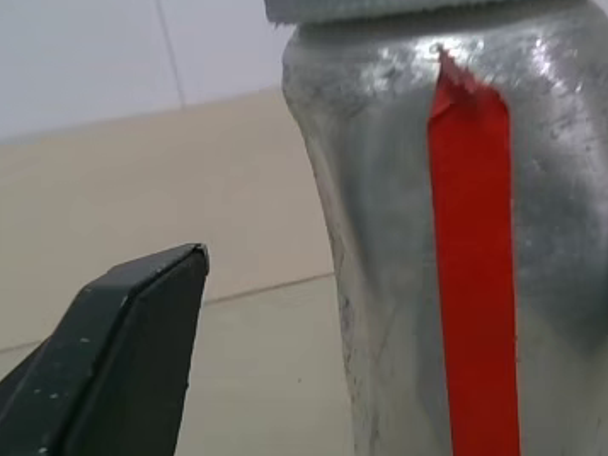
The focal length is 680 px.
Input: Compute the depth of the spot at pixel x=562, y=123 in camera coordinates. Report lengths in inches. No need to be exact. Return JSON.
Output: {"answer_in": 3}
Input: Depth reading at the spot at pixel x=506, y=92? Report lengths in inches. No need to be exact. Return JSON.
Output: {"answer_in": 3}
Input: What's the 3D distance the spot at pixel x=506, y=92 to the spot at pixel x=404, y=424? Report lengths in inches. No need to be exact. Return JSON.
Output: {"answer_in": 2}
